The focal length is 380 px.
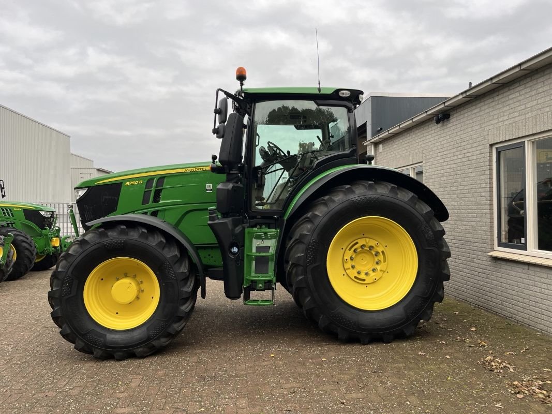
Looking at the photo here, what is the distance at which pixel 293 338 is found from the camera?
400cm

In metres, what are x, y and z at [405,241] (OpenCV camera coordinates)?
(1.32, 0.35, 3.91)

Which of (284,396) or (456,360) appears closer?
(284,396)

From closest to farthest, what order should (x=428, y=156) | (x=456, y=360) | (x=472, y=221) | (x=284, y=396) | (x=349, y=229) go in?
(x=284, y=396) < (x=456, y=360) < (x=349, y=229) < (x=472, y=221) < (x=428, y=156)

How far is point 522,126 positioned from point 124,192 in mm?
4493

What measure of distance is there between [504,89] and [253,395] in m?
4.40

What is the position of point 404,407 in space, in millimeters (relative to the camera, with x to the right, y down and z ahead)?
(879, 1367, 2625)

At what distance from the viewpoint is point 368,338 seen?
3.73 metres

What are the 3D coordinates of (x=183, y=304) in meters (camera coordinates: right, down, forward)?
(-0.88, 0.93, 3.66)

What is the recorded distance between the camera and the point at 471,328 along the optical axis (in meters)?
4.16

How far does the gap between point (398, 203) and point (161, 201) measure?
8.30ft

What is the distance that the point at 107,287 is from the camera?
3785 millimetres

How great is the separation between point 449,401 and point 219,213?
104 inches

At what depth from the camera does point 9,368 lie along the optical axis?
345 centimetres

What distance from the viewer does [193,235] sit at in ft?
14.1

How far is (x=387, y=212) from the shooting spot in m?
3.82

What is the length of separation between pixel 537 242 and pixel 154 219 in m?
4.15

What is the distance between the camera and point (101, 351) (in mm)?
3557

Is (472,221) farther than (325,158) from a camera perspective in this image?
Yes

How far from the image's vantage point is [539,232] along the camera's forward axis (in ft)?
13.9

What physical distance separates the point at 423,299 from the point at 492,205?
190 cm

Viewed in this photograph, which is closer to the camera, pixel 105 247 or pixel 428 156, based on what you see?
pixel 105 247

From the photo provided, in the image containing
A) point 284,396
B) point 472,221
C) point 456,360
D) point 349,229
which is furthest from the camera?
point 472,221
